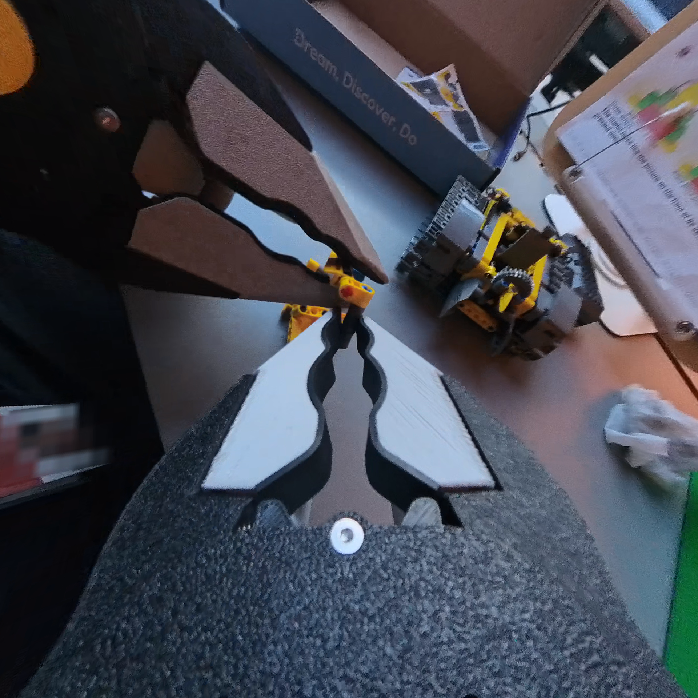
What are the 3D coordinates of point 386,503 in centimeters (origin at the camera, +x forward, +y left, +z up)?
(19.6, -2.5, -10.3)

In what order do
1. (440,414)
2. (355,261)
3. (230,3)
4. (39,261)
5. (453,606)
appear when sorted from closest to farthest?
(453,606), (440,414), (355,261), (39,261), (230,3)

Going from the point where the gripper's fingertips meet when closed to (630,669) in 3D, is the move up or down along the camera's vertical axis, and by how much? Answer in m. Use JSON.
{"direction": "down", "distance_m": 0.059}

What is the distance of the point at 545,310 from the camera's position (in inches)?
9.37

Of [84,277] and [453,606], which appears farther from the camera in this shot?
[84,277]

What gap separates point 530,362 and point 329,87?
0.348 metres

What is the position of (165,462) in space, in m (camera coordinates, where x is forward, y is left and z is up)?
(0.068, 0.043, -0.026)

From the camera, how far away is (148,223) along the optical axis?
0.103 meters

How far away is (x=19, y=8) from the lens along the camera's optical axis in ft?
0.247

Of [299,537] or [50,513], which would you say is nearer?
[299,537]

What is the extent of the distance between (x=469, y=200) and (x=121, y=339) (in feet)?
1.074

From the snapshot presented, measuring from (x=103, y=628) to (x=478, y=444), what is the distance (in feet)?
0.254

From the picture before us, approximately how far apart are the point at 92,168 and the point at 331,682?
0.445 feet

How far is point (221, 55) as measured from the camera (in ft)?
0.308

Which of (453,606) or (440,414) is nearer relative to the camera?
(453,606)

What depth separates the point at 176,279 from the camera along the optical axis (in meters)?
0.111

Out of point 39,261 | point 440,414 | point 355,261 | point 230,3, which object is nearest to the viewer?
point 440,414

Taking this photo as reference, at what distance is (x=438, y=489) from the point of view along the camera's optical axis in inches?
2.49

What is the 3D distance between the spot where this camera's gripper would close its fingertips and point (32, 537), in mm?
210

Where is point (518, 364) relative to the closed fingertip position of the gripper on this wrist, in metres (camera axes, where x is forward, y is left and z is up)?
(0.136, -0.168, -0.029)

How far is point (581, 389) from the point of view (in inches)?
12.18

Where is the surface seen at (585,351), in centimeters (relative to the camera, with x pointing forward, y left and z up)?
(33.5, -27.1, -0.3)

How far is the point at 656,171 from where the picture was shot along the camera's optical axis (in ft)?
0.957

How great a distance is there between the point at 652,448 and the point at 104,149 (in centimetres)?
41.3

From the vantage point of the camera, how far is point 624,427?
30.0 centimetres

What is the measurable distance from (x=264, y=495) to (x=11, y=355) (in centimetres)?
28.1

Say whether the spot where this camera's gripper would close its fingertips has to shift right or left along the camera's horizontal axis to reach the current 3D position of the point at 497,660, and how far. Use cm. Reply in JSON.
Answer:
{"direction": "right", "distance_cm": 2.0}
